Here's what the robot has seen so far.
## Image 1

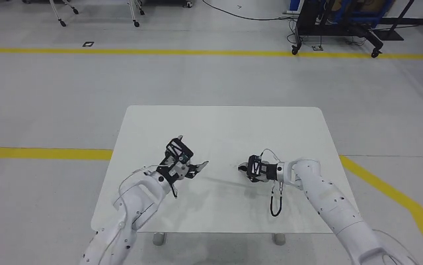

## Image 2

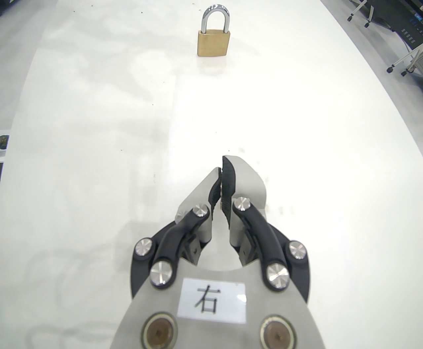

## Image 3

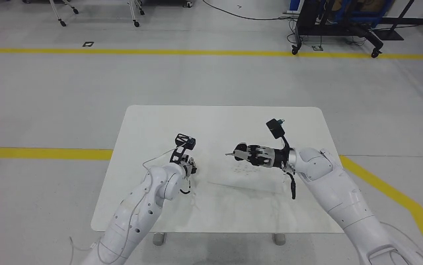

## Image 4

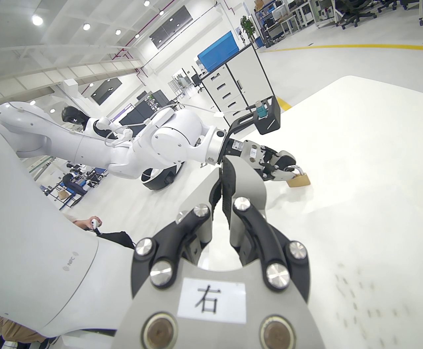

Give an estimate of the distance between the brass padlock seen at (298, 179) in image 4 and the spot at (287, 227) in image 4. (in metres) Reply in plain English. distance from the brass padlock seen at (298, 179) in image 4 to the spot at (287, 227) in image 4 is roughly 0.105 m
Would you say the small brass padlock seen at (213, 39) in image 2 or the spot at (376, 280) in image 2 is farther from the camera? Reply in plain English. Comparing the small brass padlock seen at (213, 39) in image 2 with the spot at (376, 280) in image 2, the object at greater depth is the small brass padlock seen at (213, 39) in image 2.
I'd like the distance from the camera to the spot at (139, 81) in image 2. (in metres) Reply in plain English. The z-distance from the camera to the spot at (139, 81) in image 2 is 0.205 m.
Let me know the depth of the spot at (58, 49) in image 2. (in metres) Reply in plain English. From where the picture was taken, the spot at (58, 49) in image 2 is about 0.210 m away.
